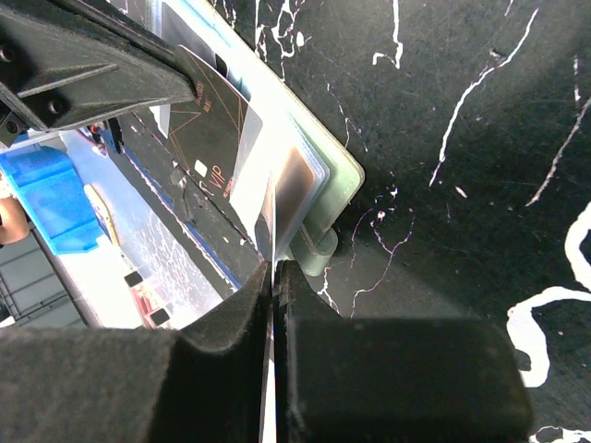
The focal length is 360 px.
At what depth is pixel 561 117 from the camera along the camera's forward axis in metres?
0.08

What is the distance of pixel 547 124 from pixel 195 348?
0.308 ft

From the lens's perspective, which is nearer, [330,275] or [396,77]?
[396,77]

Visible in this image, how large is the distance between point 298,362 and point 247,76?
149mm

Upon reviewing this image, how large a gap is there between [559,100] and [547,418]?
0.08m

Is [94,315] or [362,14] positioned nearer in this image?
[362,14]

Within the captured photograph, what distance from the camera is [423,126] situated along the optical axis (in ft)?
0.37

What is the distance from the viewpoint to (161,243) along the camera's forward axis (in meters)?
0.46

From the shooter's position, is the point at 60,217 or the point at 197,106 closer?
the point at 197,106

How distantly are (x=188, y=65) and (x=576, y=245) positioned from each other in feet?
0.55

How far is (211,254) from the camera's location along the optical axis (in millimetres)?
326

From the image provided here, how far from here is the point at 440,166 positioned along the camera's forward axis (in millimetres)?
114

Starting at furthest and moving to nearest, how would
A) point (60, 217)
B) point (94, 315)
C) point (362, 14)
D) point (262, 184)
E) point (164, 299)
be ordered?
1. point (94, 315)
2. point (60, 217)
3. point (164, 299)
4. point (262, 184)
5. point (362, 14)

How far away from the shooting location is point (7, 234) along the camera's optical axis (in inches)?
55.68

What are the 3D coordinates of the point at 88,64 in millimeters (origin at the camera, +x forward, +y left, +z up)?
(163, 94, 73)

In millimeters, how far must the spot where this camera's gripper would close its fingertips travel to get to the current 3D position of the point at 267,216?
44

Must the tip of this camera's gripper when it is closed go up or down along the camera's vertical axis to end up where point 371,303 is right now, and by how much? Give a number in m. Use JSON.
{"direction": "down", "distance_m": 0.021}

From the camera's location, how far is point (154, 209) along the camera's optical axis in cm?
40.1

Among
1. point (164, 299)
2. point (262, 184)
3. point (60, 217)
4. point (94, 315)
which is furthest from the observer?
point (94, 315)

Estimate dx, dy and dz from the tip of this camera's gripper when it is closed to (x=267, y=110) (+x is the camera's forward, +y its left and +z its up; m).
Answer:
(0.008, 0.004, 0.067)

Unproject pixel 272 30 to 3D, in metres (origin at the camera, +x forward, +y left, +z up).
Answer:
(0.142, 0.009, 0.076)

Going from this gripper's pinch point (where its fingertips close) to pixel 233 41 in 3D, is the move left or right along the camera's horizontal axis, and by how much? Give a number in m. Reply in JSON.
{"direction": "left", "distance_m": 0.020}

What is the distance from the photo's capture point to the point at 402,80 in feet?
0.36

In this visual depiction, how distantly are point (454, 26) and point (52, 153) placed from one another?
829 mm

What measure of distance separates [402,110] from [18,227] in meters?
1.74

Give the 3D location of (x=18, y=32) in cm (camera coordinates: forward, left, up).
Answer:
(15.1, 11.6, 8.1)

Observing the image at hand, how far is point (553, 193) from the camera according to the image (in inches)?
3.67
